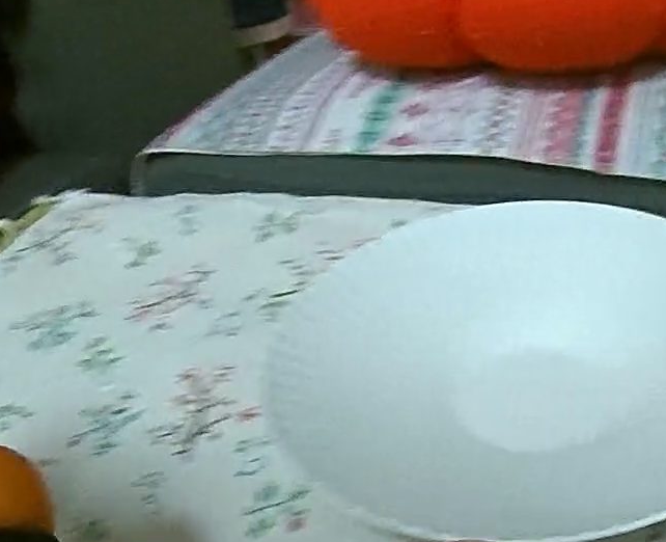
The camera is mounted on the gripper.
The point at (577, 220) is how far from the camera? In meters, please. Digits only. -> 0.360
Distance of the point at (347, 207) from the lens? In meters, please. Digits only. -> 0.468
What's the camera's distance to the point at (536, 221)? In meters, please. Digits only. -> 0.367
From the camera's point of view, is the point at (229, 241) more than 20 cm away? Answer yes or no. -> yes
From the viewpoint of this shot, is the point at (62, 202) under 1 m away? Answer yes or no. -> yes
